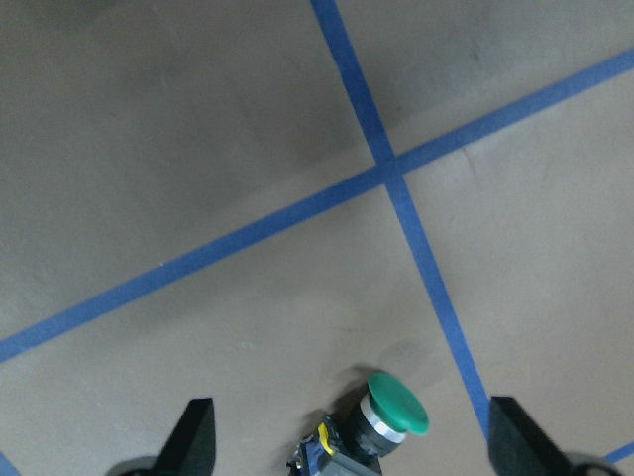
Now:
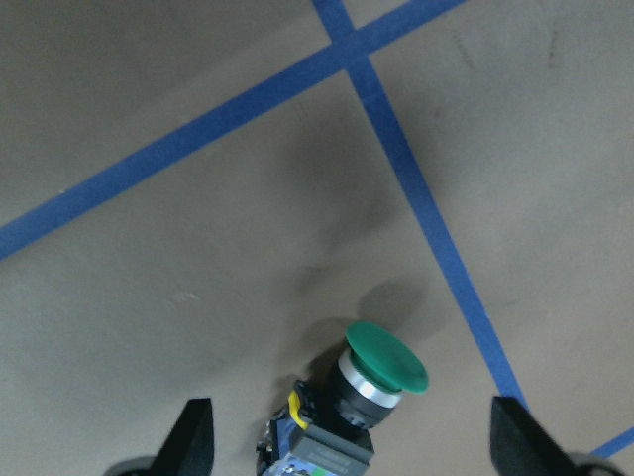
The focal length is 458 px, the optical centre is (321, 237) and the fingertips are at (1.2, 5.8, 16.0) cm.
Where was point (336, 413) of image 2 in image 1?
[356, 444]
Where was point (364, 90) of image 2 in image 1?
[397, 200]
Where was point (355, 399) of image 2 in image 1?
[372, 434]
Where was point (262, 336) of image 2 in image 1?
[300, 379]
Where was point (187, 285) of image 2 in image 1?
[247, 336]
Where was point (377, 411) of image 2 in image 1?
[388, 445]
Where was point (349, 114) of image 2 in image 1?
[384, 217]
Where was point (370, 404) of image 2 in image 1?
[383, 439]
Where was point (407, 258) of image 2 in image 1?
[419, 324]
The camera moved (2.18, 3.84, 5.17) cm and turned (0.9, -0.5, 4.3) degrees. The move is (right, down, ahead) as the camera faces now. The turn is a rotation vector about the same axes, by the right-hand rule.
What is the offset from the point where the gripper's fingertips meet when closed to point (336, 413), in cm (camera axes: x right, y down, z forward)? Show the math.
Match in image 1: (356, 444)
Lens distortion: small
Corrected for the turn = (356, 444) rotated by (-0.9, 0.5, -4.3) degrees = (376, 450)
Parallax in x = 376 - 336 = 40 px
Pixels from centre = 376 - 321 = 55 px
Depth = (focal length · move right - pixels from centre · move ahead) / parallax = (458 · 2.18 - 55 · 5.17) / 40 = (998.44 - 284.35) / 40 = 714.09 / 40 = 17.9 cm
Right of the camera = (x - centre x) · depth / focal length = (336 - 321) · 17.9 / 458 = 0.6 cm
Down from the camera = (y - centre y) · depth / focal length = (413 - 237) · 17.9 / 458 = 6.9 cm
From the fingertips = (right, down, depth) - fingertips = (0.6, 6.9, 17.9) - (1.2, 5.8, 16.0) = (-0.6, 1.1, 1.9) cm
Between the fingers? no
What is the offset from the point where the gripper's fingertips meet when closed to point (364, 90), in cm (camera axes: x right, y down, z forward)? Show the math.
Match in image 1: (397, 200)
Lens distortion: small
Corrected for the turn = (397, 200) rotated by (-0.9, 0.5, -4.3) degrees = (398, 201)
Parallax in y = 201 - 90 = 111 px
Pixels from centre = 201 - 237 = -36 px
Depth = (focal length · move down - pixels from centre · move ahead) / parallax = (458 · 3.84 - (-36) · 5.17) / 111 = (1758.72 - (-186.12)) / 111 = 1944.84 / 111 = 17.5 cm
Right of the camera = (x - centre x) · depth / focal length = (364 - 321) · 17.5 / 458 = 1.6 cm
Down from the camera = (y - centre y) · depth / focal length = (90 - 237) · 17.5 / 458 = -5.6 cm
From the fingertips = (right, down, depth) - fingertips = (1.6, -5.6, 17.5) - (1.2, 5.8, 16.0) = (0.4, -11.4, 1.5) cm
Between the fingers? no
